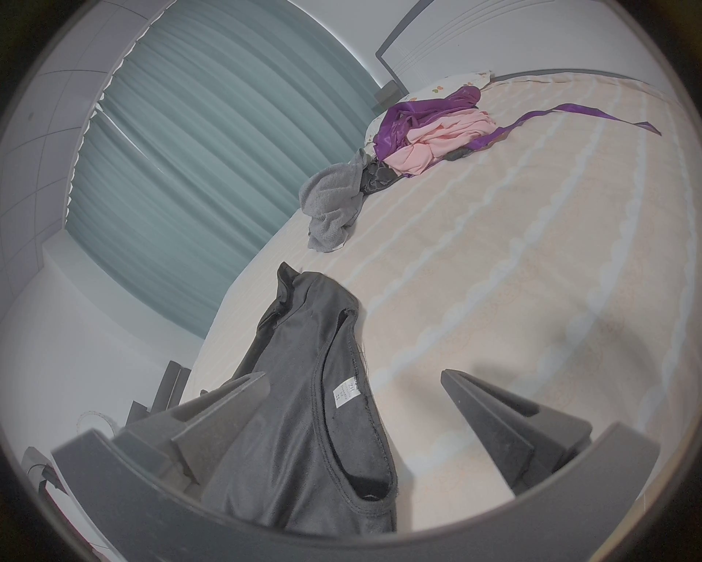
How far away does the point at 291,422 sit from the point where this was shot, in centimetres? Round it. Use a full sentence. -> Measured from the camera, the point at 291,422 is 17 cm away.
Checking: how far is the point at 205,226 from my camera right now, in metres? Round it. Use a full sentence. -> The point at 205,226 lies at roughly 1.38 m from the camera.
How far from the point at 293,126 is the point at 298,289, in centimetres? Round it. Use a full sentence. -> Measured in 3D, the distance from the point at 298,289 to the point at 293,126 is 144 cm.
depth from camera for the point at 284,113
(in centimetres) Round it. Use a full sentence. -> From where the picture was taken, the point at 284,113 is about 106 cm away.
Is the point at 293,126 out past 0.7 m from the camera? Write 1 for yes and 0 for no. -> 1
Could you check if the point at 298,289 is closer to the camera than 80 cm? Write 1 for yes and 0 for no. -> 1
